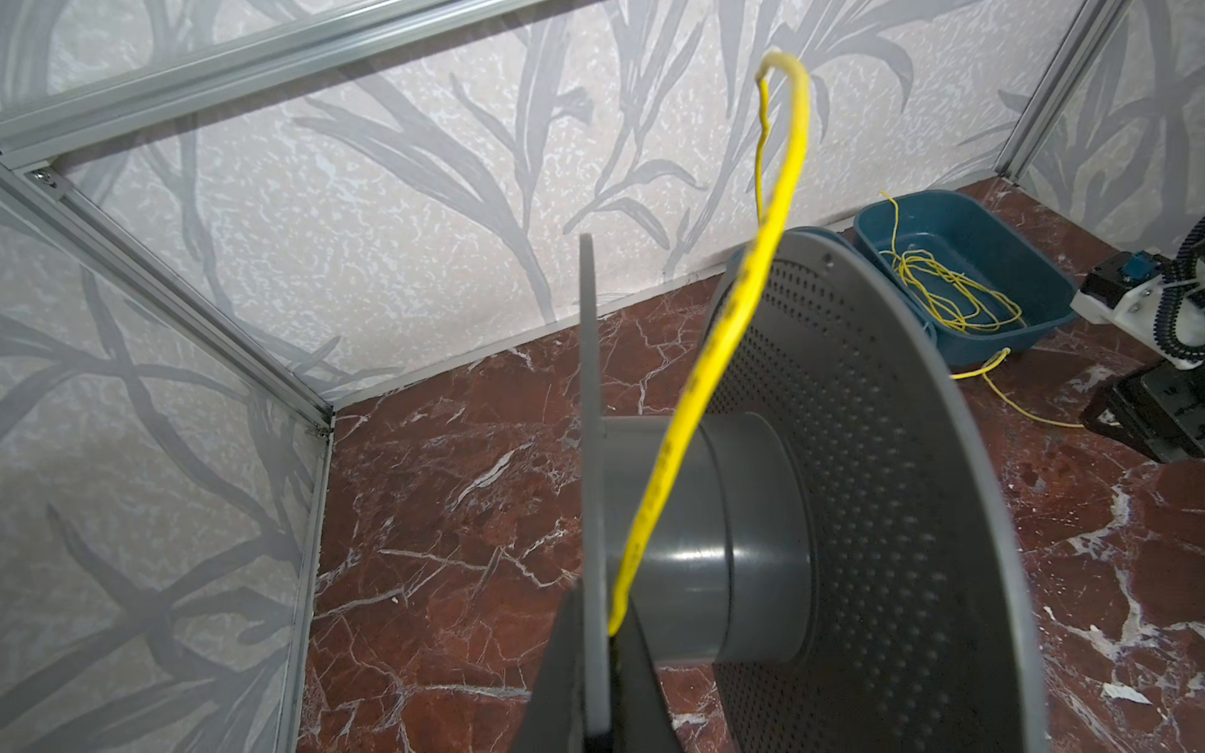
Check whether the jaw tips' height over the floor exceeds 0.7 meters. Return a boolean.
false
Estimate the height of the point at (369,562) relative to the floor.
0.000 meters
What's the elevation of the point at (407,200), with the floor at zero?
0.228 meters
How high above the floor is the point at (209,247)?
0.250 meters
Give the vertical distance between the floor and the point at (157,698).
0.086 meters
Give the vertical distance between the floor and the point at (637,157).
0.186 meters
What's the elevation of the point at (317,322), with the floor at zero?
0.120 meters
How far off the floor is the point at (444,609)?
0.000 meters
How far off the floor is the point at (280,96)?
0.351 meters
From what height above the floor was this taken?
0.473 meters
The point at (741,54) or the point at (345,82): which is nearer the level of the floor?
the point at (741,54)
